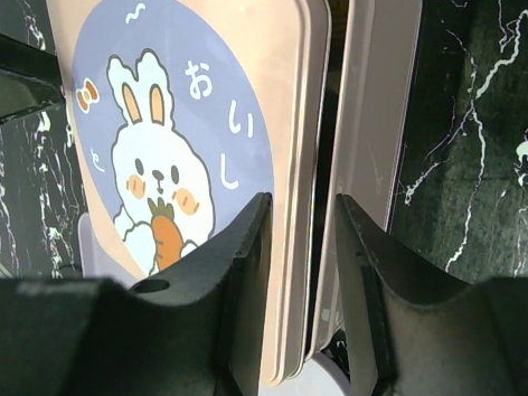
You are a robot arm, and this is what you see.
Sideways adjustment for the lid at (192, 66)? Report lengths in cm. left: 4.6 cm
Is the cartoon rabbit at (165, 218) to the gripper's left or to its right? left
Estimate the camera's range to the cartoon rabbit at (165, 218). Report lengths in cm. approx. 22.8 cm
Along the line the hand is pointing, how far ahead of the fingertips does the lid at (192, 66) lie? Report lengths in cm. approx. 6.2 cm
